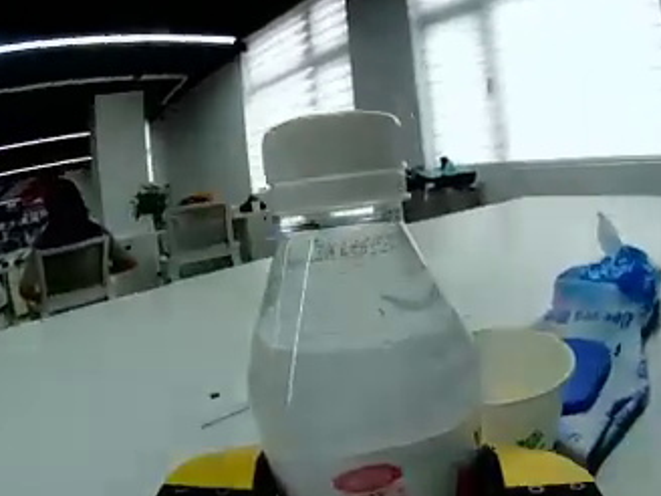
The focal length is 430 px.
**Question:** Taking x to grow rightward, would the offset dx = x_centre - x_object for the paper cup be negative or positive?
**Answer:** negative

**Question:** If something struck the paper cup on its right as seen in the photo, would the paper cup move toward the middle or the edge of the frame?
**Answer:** the middle

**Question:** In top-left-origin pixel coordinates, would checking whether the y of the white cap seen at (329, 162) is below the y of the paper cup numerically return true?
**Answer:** yes

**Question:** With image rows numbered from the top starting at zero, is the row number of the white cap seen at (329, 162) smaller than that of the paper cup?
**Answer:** yes

